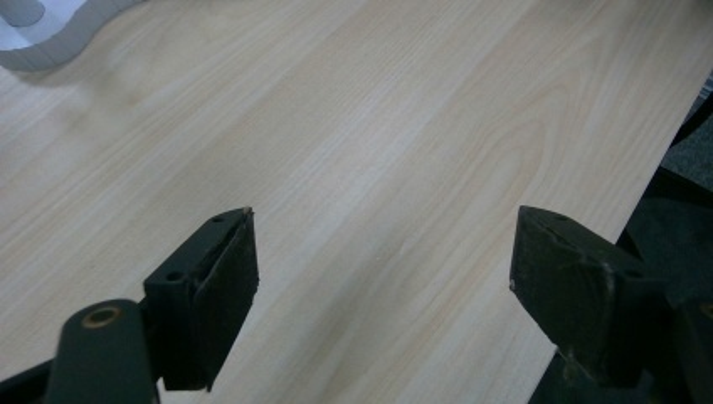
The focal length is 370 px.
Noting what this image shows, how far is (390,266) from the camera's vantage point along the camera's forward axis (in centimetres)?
16.9

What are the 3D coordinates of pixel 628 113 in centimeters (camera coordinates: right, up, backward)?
(15.2, 5.0, -20.3)

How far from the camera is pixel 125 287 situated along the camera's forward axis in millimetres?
164

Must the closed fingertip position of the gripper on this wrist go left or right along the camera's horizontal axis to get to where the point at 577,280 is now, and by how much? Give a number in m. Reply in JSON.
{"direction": "right", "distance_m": 0.035}

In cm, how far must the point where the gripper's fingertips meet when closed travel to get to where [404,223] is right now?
6.5

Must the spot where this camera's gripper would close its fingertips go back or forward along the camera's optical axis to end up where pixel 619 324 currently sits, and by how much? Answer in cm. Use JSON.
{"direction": "back", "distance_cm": 5.0}

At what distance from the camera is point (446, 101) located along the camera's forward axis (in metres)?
0.20

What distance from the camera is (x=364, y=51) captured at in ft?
0.71

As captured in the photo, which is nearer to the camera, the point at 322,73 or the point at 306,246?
the point at 306,246

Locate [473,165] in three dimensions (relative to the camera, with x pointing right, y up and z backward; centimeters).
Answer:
(6.0, 1.9, -18.9)

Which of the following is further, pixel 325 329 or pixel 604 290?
pixel 325 329

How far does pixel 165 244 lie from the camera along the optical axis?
0.17 meters

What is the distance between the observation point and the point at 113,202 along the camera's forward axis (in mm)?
178

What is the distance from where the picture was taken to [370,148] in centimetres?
19.1

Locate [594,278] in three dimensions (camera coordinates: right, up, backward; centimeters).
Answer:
(4.4, -1.4, -6.7)

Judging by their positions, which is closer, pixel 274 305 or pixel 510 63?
pixel 274 305

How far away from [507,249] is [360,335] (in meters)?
0.08

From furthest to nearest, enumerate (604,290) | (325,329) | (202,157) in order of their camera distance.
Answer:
(202,157) > (325,329) > (604,290)

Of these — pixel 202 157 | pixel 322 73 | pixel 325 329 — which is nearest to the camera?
pixel 325 329

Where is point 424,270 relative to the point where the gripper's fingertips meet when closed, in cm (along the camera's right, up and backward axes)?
(2.2, -2.4, -5.6)

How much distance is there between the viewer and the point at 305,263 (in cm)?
16.9

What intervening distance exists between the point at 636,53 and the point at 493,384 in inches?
8.35

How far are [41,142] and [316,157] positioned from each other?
5.70 inches

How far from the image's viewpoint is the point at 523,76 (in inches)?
8.30

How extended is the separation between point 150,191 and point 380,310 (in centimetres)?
12.7

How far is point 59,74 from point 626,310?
273 millimetres

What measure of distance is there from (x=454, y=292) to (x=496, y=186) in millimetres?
59
